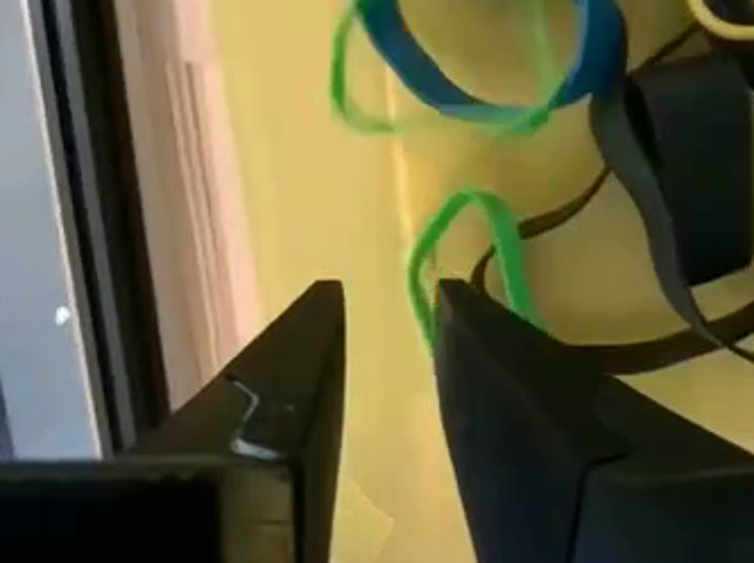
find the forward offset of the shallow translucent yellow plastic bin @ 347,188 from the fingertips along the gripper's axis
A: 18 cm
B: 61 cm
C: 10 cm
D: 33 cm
C: 10 cm
